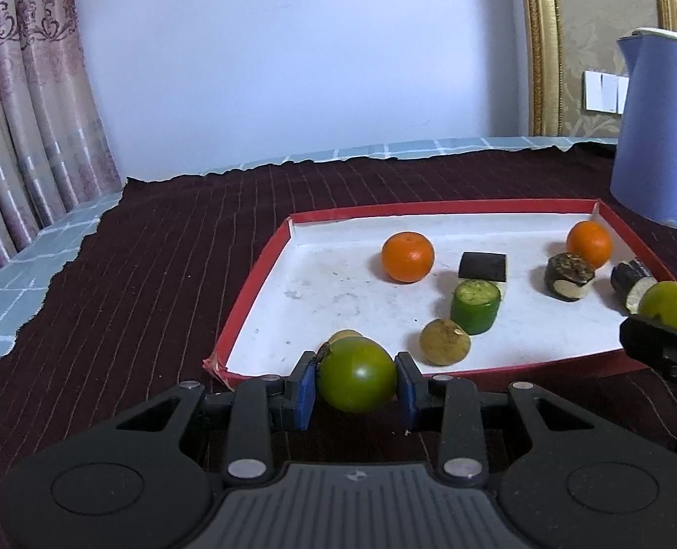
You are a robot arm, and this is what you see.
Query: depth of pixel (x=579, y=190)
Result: ~39.4 cm
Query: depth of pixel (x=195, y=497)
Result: ~5.1 cm
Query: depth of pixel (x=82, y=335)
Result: ~29.7 cm
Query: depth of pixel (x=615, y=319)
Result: ~21.4 cm
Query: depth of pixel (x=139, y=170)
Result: ~102.2 cm
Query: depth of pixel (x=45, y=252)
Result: ~51.4 cm
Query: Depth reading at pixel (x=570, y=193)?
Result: ~38.7 cm
